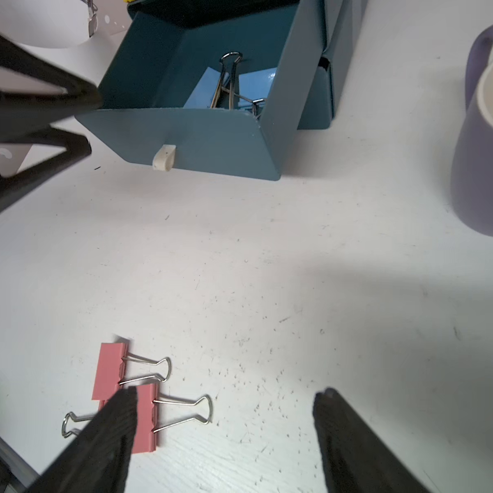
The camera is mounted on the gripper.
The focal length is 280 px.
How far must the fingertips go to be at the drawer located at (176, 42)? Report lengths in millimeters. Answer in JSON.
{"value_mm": 354}
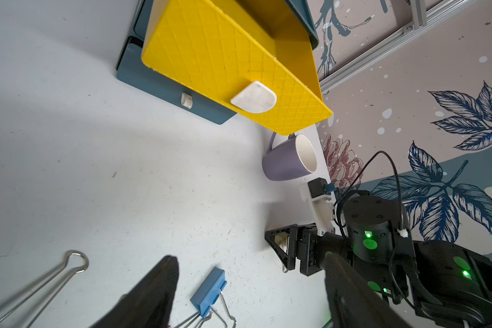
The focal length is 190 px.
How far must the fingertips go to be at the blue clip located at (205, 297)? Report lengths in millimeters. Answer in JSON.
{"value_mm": 206}
